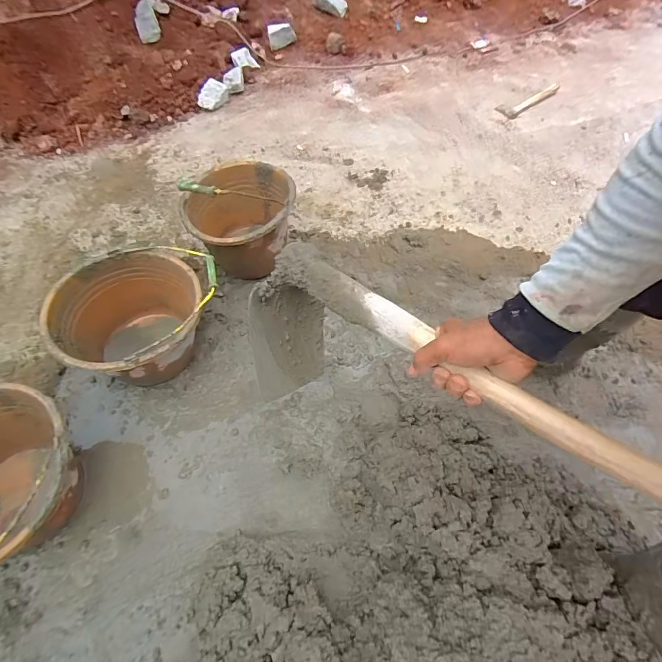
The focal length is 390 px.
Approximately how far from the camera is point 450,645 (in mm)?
491

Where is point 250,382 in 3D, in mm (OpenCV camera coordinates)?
(-176, 114, 854)

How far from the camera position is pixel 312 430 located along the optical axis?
0.788m

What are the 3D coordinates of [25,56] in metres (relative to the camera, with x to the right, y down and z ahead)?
(-1.024, -0.919, 1.306)

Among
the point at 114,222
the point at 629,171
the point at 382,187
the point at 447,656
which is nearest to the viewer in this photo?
the point at 629,171

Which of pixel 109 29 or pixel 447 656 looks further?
pixel 109 29

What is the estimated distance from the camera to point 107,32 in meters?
1.439

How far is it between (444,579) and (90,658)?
56.3cm

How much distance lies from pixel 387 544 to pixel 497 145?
130.0cm

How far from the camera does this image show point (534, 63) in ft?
5.370

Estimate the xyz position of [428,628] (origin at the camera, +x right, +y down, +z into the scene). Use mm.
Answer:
(129, 391, 514)

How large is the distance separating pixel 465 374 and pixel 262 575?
47.3cm

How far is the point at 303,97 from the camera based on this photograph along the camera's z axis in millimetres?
1492

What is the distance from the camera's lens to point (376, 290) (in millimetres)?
1004

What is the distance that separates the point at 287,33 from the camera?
1641mm

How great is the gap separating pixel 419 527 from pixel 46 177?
4.594 ft

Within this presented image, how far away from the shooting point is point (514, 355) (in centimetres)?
38.7

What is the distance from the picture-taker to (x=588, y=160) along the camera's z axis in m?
1.329

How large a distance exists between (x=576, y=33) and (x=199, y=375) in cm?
223.3

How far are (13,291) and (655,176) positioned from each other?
4.013 feet

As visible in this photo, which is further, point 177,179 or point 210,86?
point 210,86

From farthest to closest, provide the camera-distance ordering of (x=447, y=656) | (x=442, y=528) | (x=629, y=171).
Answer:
1. (x=442, y=528)
2. (x=447, y=656)
3. (x=629, y=171)

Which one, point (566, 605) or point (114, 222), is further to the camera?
point (114, 222)
